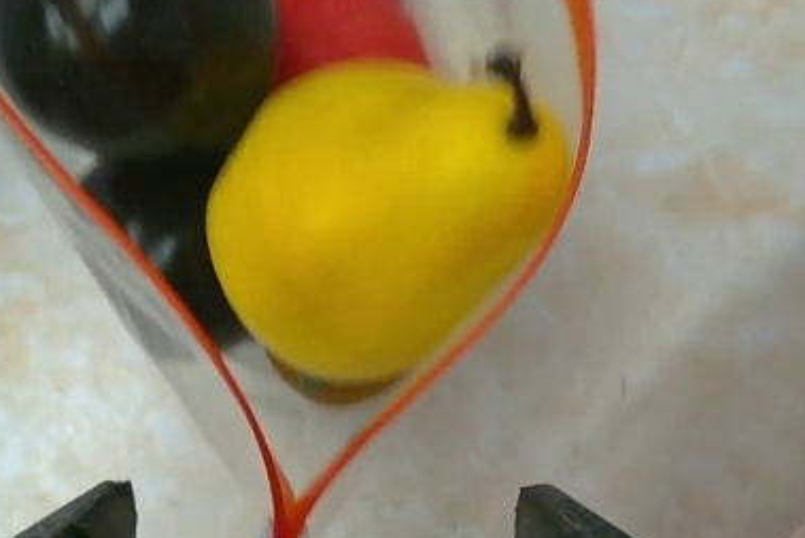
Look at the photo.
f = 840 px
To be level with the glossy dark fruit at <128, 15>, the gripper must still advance 7.5 cm.
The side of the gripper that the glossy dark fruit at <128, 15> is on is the left.
